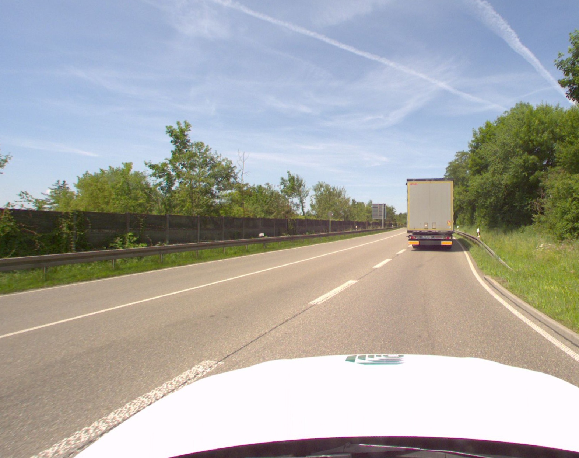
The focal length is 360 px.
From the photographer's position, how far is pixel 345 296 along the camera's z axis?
24.6 feet

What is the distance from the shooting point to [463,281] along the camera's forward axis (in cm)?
894

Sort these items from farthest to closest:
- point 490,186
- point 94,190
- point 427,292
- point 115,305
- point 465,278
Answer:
point 94,190, point 490,186, point 465,278, point 115,305, point 427,292

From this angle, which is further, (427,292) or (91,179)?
(91,179)

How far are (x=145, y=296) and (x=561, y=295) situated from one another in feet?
28.8

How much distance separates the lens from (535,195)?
24.8 metres

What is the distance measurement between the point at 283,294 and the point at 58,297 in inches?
204

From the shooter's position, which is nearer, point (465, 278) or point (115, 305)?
point (115, 305)

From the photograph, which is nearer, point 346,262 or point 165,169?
point 346,262

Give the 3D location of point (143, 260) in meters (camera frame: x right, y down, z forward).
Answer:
(-5.08, 1.12, 14.62)

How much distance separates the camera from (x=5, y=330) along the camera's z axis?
21.2ft

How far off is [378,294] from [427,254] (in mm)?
11334

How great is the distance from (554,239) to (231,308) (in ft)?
64.2

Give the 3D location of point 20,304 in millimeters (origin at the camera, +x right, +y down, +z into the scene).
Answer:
(-5363, 1512, 8925)

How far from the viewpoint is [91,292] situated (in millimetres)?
9865

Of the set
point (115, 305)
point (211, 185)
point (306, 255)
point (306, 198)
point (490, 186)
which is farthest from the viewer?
point (306, 198)

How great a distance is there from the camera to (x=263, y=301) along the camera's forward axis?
738cm

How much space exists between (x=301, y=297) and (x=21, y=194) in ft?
82.7

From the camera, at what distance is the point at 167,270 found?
14150mm

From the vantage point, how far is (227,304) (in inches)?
289

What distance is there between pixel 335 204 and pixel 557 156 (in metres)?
31.5

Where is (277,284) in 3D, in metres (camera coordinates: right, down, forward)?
(-0.21, 1.40, 9.55)

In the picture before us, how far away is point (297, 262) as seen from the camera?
15039 mm
